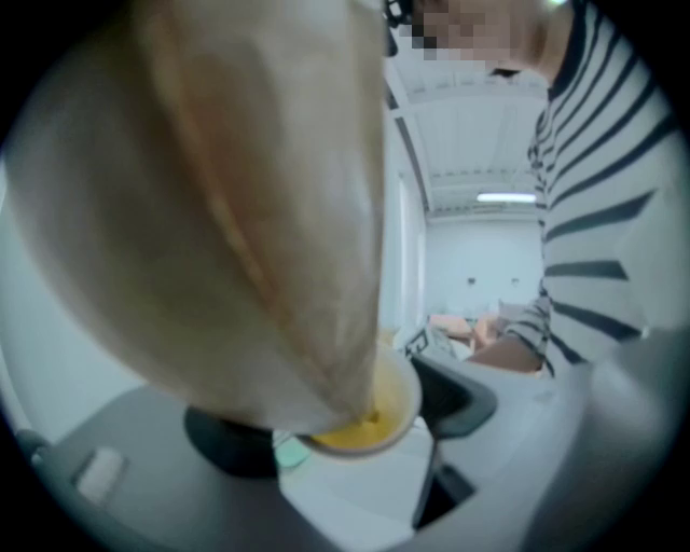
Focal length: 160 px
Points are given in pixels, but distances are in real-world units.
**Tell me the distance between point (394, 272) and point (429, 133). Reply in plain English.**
Between point (394, 272) and point (429, 133), the distance is 186.3 cm.

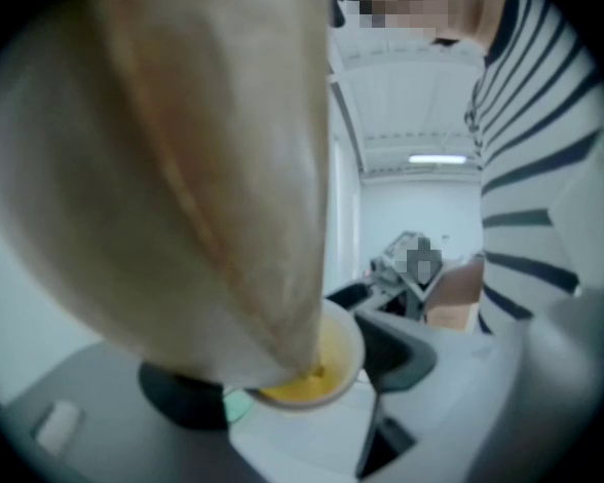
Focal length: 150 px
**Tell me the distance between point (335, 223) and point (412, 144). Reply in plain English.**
Between point (335, 223) and point (412, 144), the distance is 237.7 cm.

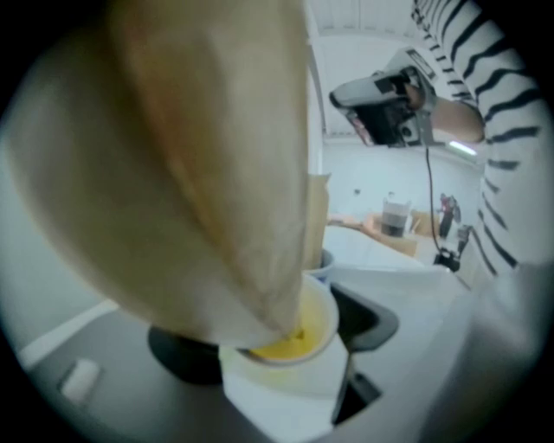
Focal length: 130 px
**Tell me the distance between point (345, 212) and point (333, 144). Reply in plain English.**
Between point (345, 212) and point (333, 144), the distance is 204.6 cm.

